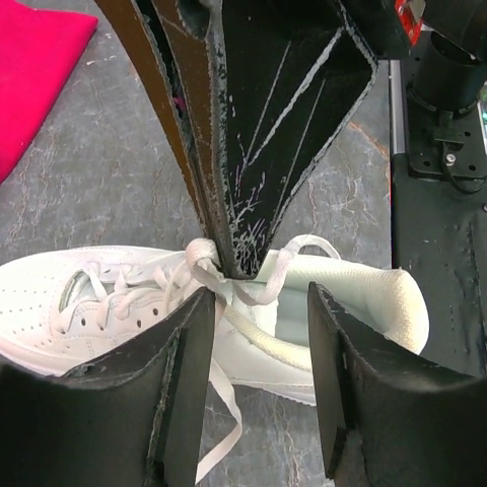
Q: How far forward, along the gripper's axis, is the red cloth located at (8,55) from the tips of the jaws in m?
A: 0.34m
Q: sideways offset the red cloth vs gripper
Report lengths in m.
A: Left by 0.27m
